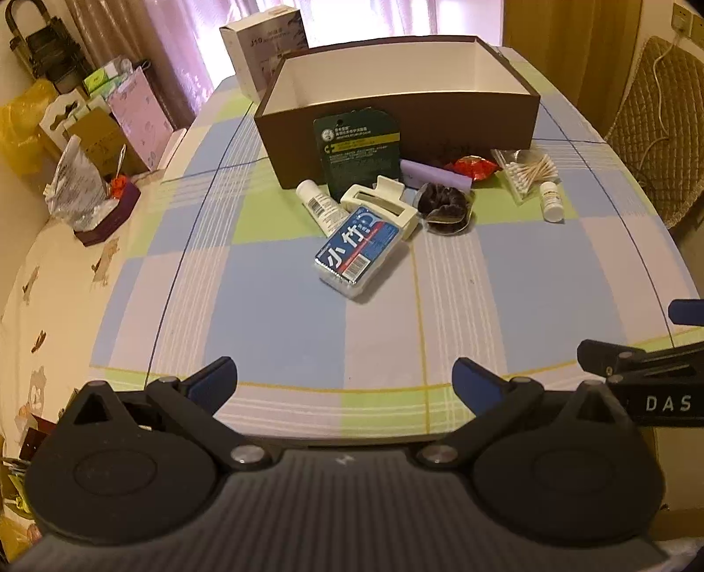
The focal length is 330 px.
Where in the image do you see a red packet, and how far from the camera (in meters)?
(471, 167), 0.360 meters

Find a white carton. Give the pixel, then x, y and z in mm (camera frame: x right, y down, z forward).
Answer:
[264, 48], at (-150, -430, 485)

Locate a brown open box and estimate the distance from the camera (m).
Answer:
(469, 121), 0.332 m

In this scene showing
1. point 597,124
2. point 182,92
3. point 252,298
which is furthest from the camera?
point 182,92

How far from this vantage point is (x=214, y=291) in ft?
1.160

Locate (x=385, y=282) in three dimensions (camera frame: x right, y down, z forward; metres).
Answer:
(0.040, 0.002, 0.324)

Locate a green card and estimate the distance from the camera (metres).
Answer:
(358, 147), 0.347 metres

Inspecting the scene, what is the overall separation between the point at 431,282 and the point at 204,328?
0.794 feet

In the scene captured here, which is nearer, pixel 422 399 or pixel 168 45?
pixel 422 399

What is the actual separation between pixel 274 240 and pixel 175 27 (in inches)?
64.55

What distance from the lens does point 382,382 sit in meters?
0.271

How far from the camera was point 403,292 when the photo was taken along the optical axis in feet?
1.033

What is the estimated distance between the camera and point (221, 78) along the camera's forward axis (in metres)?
1.430

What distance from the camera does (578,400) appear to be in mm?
70

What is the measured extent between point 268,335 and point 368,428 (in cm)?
13.2

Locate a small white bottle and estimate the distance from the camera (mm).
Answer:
(552, 200), 315 mm

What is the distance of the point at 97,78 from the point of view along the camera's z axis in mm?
934

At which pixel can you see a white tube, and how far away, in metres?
(319, 202), 0.367 metres

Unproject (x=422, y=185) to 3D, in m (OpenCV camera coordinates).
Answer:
(0.085, -0.103, 0.343)

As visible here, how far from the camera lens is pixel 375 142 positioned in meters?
0.344

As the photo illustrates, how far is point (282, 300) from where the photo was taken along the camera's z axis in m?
0.332

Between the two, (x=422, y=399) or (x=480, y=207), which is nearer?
(x=422, y=399)

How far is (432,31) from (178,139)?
4.335 ft
